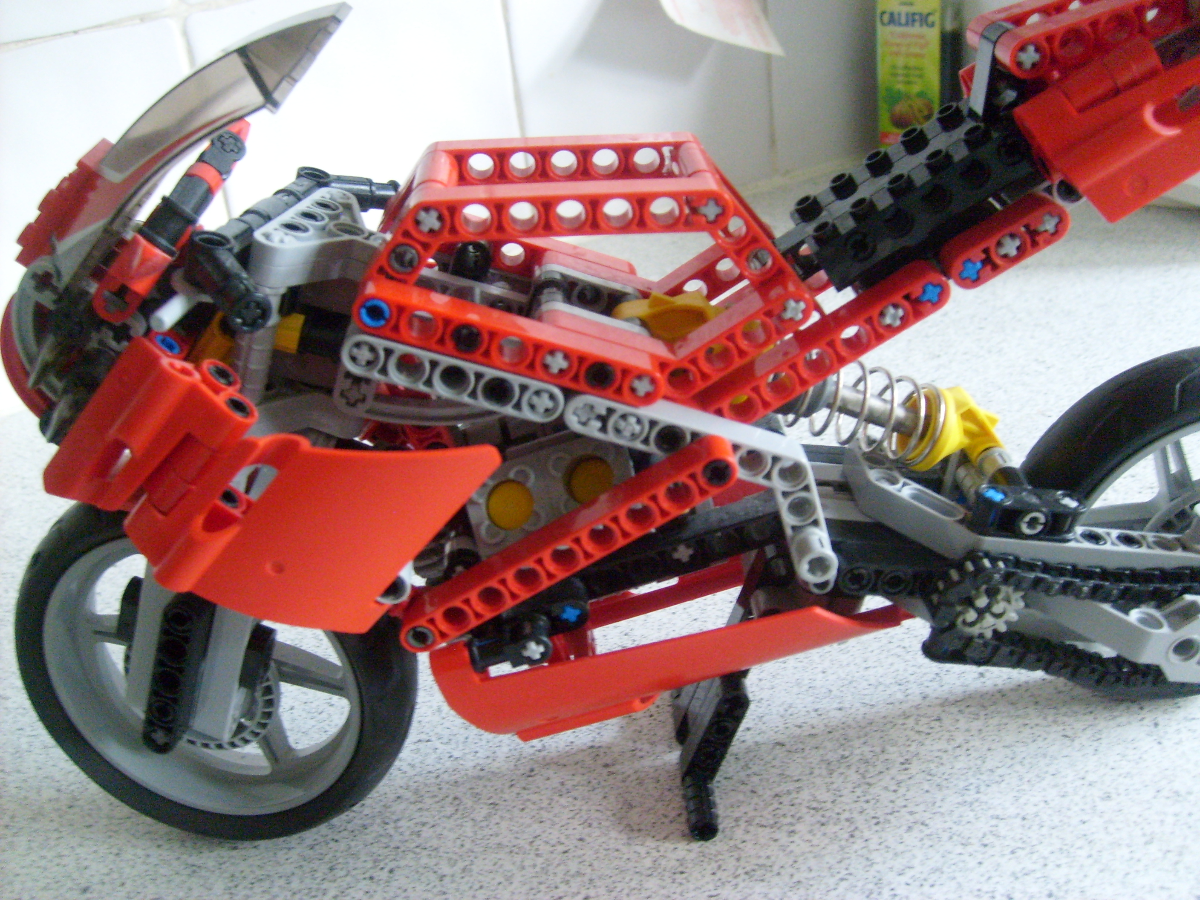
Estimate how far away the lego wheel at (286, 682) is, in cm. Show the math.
Edges: (17, 604), (399, 753)
Physical span ≈ 9.5 cm
Apparent span = √((399 − 17)² + (753 − 604)²) = 410 px
Focal length ≈ 1210 px
Distance from the camera = focal length × physical span / apparent span = 1210 × 9.5 / 410 = 28.0 cm
